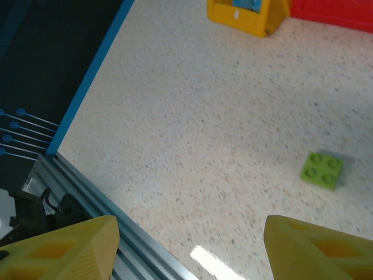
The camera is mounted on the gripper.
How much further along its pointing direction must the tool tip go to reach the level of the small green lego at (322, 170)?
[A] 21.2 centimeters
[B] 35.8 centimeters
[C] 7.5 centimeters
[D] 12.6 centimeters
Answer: [D]
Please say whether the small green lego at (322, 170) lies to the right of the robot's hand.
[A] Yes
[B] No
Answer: [A]
